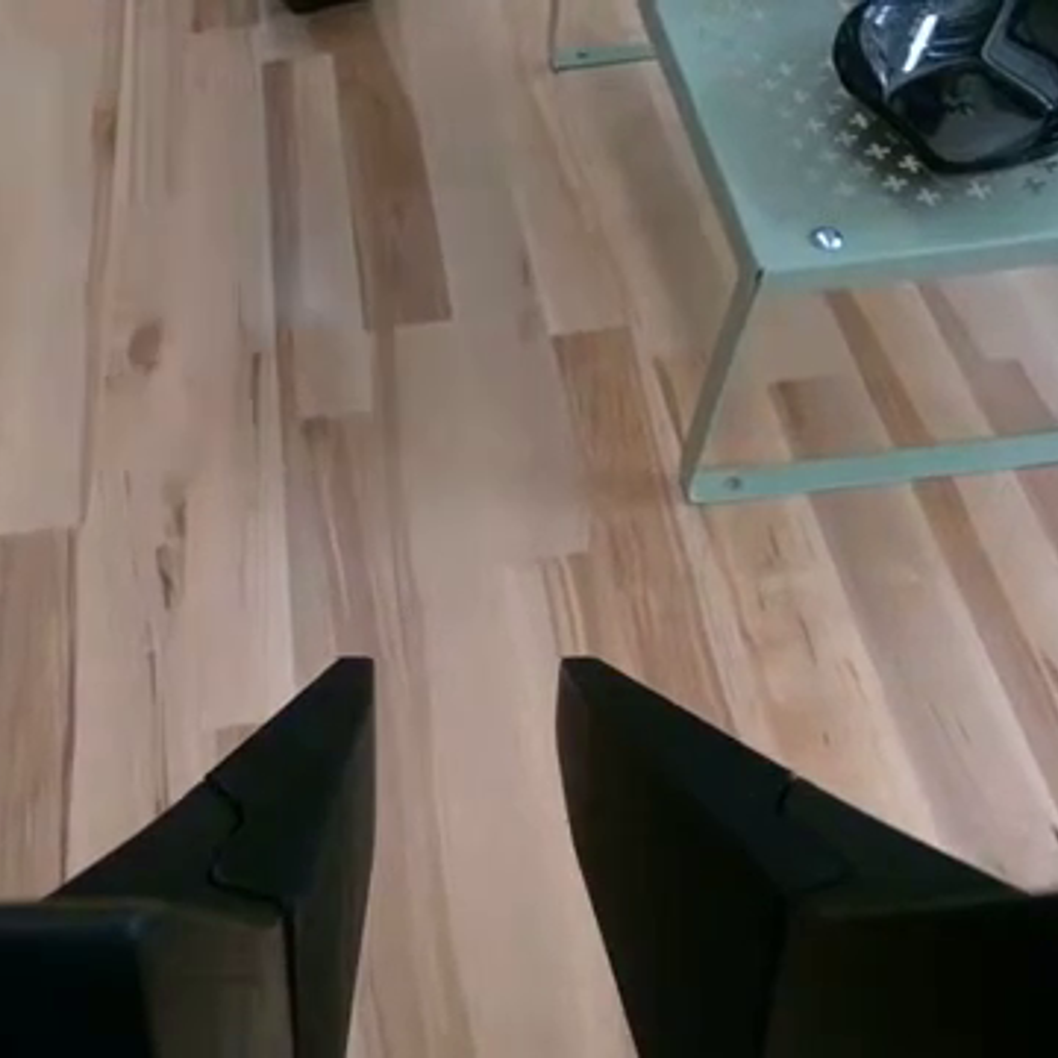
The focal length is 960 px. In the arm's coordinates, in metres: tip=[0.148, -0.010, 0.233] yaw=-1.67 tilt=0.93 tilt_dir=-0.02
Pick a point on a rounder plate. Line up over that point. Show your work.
Rounder plate: at (997, 72)
Where the gripper would land: (495, 978)
Offset right in the picture ≈ 0.167 m
Offset up in the picture ≈ 0.231 m
Picture right, in the arm's axes = (cos(yaw), sin(yaw)) = (cos(-1.67), sin(-1.67)) = (-0.099, -0.995)
Picture up, in the arm's axes = (-sin(yaw), cos(yaw)) = (0.995, -0.099)
Move = offset right * picture right + offset up * picture up = 0.167 * (-0.099, -0.995) + 0.231 * (0.995, -0.099) = (0.213, -0.189) m
New position = tip + move = (0.148, -0.010) + (0.213, -0.189) = (0.361, -0.199) m
Distance to move = sqrt(0.213^2 + (-0.189)^2) = 0.285 m
Lined up already (within 0.02 m)? 0.285 >= 0.02, so no
